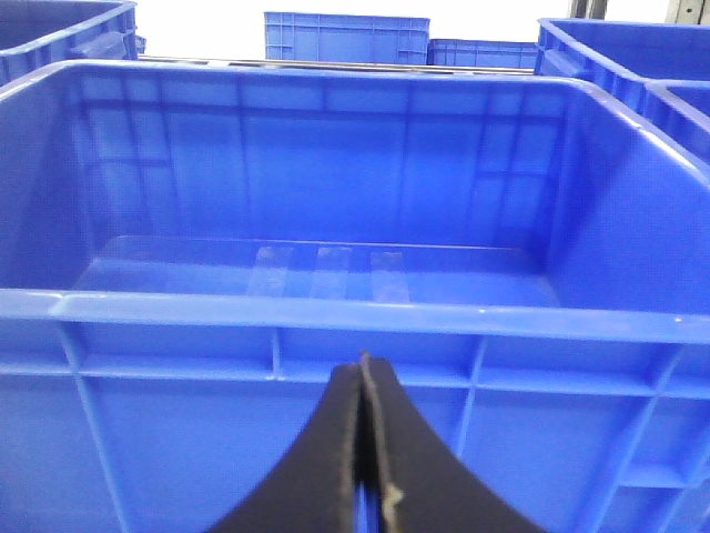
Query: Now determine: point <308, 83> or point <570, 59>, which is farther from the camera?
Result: Point <570, 59>.
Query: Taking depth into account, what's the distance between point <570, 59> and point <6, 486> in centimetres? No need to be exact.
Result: Approx. 57cm.
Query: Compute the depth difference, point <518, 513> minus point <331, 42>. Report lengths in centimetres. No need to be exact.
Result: Approx. -105cm.
